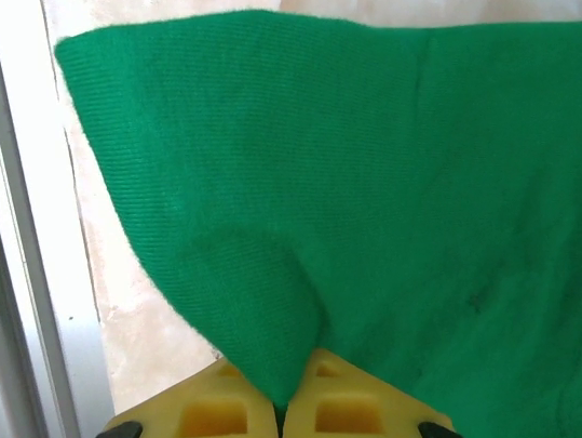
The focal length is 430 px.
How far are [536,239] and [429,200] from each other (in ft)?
0.18

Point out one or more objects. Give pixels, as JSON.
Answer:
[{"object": "green t-shirt", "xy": [366, 200]}]

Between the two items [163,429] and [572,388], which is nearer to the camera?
[163,429]

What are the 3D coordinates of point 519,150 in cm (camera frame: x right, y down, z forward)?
(8.7, -2.6, 16.2)

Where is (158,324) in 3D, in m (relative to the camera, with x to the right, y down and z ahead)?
(-0.056, 0.044, 0.176)

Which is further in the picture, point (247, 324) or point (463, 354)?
point (463, 354)

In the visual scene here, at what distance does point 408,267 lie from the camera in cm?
15.8

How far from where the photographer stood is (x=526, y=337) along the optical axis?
0.596 feet

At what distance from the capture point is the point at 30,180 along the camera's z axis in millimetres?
155

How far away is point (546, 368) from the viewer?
188mm

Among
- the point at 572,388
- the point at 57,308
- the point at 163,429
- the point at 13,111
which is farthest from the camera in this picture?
the point at 572,388

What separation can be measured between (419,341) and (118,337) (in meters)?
0.12

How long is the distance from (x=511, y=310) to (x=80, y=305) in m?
0.18

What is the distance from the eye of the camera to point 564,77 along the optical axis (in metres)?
0.16

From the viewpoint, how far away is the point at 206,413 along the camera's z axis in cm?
7.2

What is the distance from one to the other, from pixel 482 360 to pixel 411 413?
0.439 ft

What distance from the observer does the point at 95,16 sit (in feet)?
0.47

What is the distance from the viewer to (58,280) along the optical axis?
16.6 centimetres
